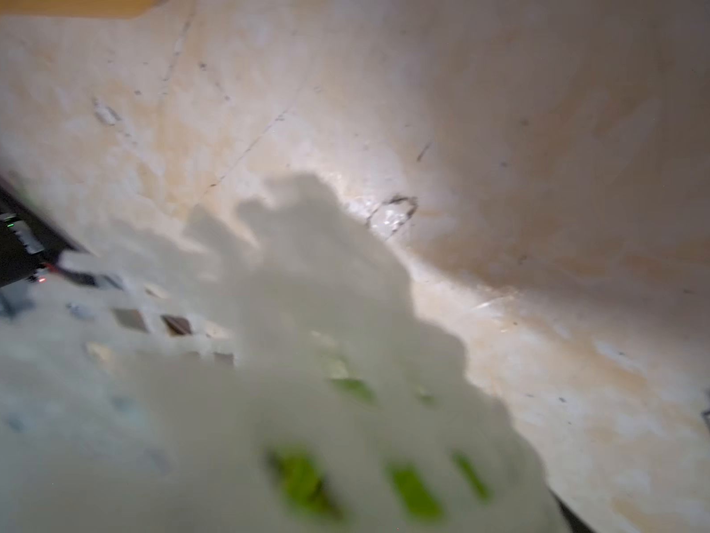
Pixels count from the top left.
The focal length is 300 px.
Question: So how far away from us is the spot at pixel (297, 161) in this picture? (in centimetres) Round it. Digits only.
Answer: 14

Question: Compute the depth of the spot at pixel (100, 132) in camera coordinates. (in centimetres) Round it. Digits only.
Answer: 20

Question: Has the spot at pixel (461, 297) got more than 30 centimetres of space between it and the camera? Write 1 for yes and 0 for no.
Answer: 0

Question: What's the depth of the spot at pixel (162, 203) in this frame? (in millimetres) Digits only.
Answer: 201

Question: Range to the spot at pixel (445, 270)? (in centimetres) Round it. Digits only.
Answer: 13

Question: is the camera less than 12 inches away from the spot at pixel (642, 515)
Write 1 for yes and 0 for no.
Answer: 1

